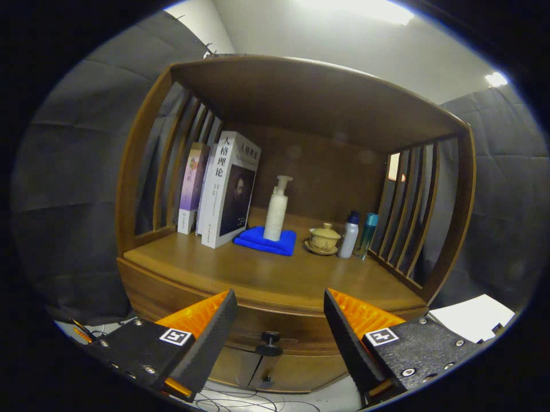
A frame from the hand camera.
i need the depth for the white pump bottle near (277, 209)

Approximately 46 cm

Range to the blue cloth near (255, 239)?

Approximately 42 cm

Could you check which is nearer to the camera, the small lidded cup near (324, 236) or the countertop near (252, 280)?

The countertop

